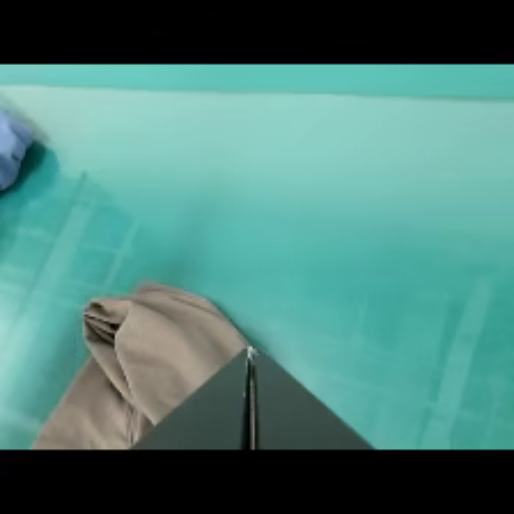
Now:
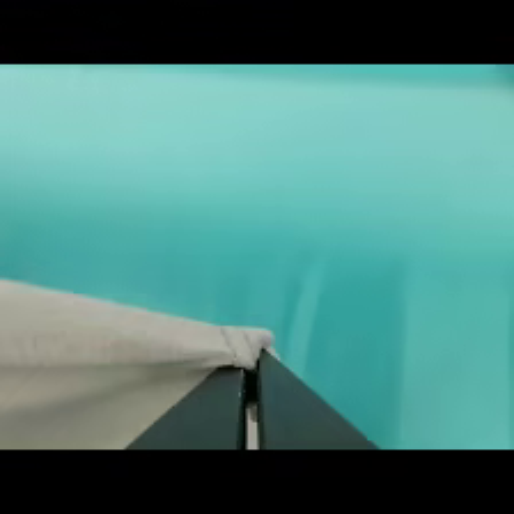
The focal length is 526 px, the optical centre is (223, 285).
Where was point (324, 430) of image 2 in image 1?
on the gripper
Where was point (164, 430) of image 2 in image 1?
on the gripper
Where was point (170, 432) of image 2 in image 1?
on the gripper
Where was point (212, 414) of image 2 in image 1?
on the gripper
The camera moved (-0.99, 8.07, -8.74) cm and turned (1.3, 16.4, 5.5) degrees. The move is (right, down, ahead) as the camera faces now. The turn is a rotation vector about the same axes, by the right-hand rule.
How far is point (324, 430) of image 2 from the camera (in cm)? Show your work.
Same point in image 1: it moves with the camera, so can't triangulate
Estimated depth ≈ 11.3 cm
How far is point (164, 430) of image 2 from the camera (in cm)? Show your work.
Same point in image 1: it moves with the camera, so can't triangulate
Estimated depth ≈ 11.1 cm
